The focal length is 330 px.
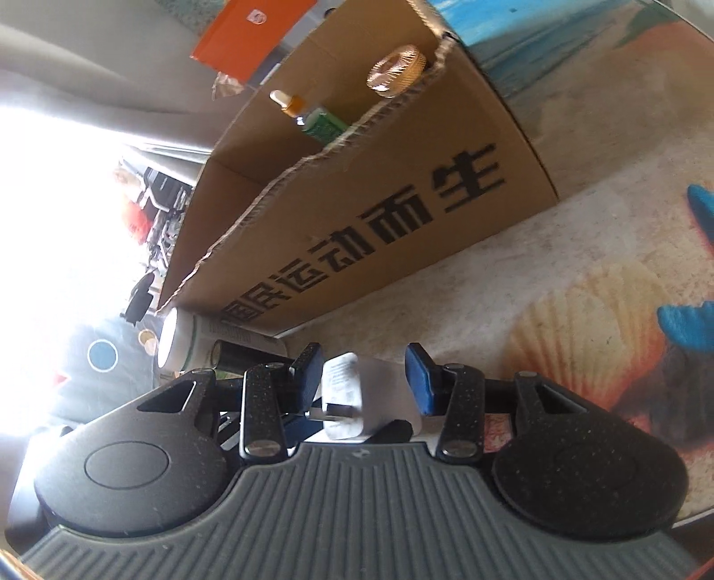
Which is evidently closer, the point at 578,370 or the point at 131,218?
the point at 578,370

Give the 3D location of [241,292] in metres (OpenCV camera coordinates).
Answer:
(-0.086, 0.013, 0.226)

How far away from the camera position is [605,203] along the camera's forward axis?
0.137m

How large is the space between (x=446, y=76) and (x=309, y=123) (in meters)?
0.255

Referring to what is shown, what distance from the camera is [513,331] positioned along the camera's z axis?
156 millimetres

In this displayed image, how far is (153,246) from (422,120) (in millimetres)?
2093

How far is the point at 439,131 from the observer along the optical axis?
11.5cm

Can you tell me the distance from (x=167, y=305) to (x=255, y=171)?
9.02 inches

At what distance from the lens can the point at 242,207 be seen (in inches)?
15.52

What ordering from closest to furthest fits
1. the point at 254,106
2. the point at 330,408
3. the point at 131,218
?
the point at 330,408, the point at 254,106, the point at 131,218

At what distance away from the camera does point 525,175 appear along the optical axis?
13.8cm

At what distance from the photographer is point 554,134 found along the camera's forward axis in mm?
171

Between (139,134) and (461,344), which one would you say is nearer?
(461,344)

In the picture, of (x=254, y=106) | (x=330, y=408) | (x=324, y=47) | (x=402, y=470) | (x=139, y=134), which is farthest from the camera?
(x=139, y=134)

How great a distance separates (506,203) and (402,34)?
0.216m

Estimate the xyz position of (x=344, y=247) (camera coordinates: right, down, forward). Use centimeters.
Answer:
(-1.0, -1.4, 18.4)

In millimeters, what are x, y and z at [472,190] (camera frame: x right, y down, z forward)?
(51, -39, 146)

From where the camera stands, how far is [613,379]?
0.111 m

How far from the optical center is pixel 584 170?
0.495ft

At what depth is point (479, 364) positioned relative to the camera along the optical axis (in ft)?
0.538

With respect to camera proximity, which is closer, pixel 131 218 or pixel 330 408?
pixel 330 408

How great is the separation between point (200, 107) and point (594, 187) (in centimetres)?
149.0

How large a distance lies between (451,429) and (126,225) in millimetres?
2268
